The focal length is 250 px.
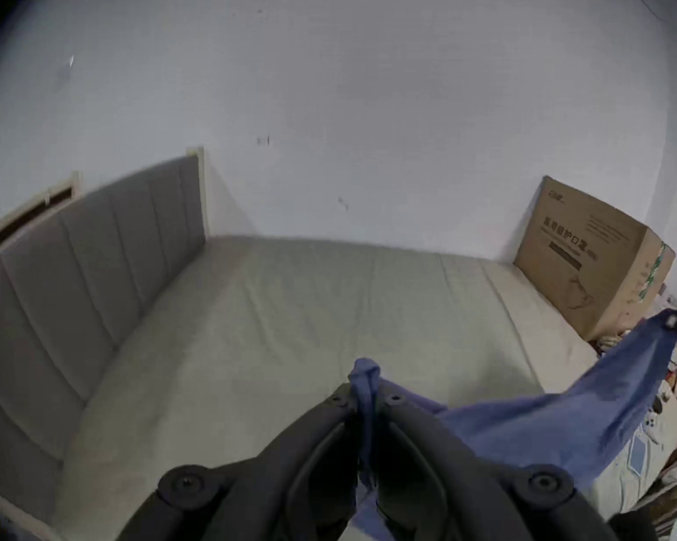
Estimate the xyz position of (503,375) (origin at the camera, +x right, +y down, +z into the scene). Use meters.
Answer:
(0.397, 0.256, 0.478)

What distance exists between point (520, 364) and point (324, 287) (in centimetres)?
60.7

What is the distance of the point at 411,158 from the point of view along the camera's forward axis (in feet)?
2.863

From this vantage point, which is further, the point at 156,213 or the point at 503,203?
the point at 503,203

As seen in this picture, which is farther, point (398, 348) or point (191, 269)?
point (191, 269)

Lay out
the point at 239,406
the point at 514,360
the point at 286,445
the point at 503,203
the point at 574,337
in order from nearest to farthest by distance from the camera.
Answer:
the point at 286,445 → the point at 239,406 → the point at 514,360 → the point at 574,337 → the point at 503,203

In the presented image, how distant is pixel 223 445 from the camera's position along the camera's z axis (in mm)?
325

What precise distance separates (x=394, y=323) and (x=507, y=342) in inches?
13.58

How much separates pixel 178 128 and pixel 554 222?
165.9 centimetres

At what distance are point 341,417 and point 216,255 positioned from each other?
0.921m

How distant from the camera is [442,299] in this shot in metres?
0.741

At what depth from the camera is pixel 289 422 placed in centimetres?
38.1

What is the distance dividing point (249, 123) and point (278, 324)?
29.25 inches

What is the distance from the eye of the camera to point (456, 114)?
0.768 metres

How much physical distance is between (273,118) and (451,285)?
2.934 ft

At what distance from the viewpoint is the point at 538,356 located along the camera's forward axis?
0.530 m

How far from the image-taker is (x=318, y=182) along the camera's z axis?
928mm

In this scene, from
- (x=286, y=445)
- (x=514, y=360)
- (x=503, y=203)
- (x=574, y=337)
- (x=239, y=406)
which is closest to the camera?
(x=286, y=445)

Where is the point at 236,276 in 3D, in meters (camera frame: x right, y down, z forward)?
(-0.331, 0.016, 0.764)

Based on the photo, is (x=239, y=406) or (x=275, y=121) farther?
(x=275, y=121)

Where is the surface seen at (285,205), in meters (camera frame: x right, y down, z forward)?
(-0.216, -0.261, 0.975)

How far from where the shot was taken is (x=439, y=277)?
865 mm

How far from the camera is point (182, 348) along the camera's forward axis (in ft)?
1.617
